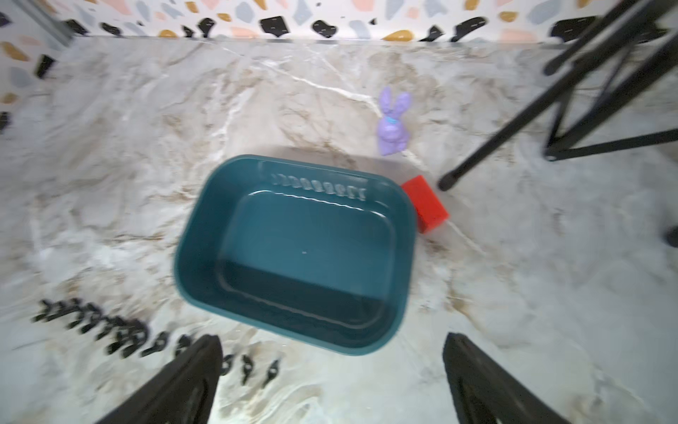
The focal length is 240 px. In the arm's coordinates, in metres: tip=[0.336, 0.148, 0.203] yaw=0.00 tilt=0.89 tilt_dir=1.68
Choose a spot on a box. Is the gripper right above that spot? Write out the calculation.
Box: pixel (304, 234)
Spot straight below the gripper: (358, 331)
Gap right in the picture ≈ -0.065 m
Gap up in the picture ≈ 0.106 m
Picture right, in the arm's axes = (cos(yaw), sin(yaw)) = (cos(0.00), sin(0.00)) = (1.000, 0.000)
Picture up, in the arm's axes = (-sin(yaw), cos(yaw)) = (0.000, 1.000)
Move = gap right × picture right + gap up × picture up = -0.065 × (1.000, 0.000) + 0.106 × (0.000, 1.000) = (-0.065, 0.106) m
Target = tip + move = (0.336, 0.148) + (-0.065, 0.106) = (0.271, 0.254) m
Length of the move = √((-0.065)² + 0.106²) = 0.124 m
Lined up (within 0.02 m)? 0.124 ≥ 0.02, so no
